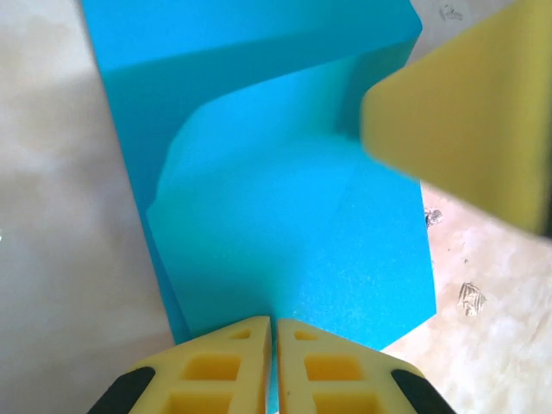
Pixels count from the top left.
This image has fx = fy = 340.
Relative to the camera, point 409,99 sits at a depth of 6.2 centimetres.
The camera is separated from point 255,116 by 9.0 centimetres.
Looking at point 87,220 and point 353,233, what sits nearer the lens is point 87,220.
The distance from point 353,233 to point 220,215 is 4.5 centimetres.
